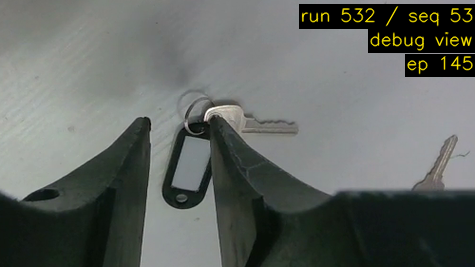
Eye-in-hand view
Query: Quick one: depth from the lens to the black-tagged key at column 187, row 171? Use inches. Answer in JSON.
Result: {"estimate_in": 7.1}
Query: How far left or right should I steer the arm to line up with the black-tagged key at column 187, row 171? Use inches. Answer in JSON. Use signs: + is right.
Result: {"right_in": 0.1}
